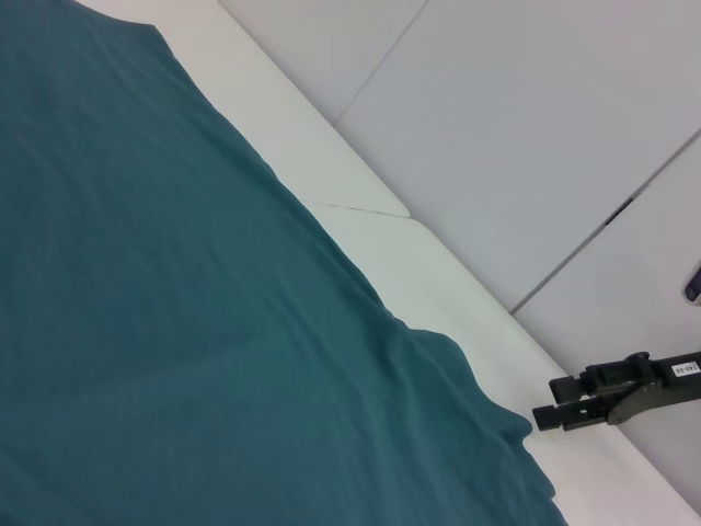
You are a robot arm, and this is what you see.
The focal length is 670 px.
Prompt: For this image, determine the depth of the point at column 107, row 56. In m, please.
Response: 0.601 m, roughly.

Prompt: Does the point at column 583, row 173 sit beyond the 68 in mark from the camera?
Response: no

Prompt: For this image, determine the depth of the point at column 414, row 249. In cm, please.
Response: The point at column 414, row 249 sits about 79.3 cm away.

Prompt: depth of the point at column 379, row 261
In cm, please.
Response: That's 68.2 cm.

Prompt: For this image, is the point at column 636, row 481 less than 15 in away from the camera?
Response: no

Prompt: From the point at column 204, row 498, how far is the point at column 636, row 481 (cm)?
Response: Close to 54.6 cm.

